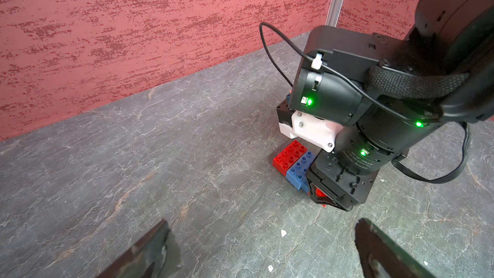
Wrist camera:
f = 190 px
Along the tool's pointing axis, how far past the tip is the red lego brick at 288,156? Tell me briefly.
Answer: About 8.7 inches, forward only.
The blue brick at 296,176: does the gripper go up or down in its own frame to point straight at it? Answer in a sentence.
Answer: Shift down.
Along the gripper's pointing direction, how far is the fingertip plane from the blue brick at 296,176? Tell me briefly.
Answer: Roughly 7.3 inches ahead of the tips.
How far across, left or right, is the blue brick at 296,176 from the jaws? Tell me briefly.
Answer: About 2.2 inches to the right, I think.
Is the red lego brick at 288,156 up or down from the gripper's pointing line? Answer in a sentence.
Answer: Go down.
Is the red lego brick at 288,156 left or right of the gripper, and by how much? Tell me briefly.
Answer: Something like 1.8 inches to the right.
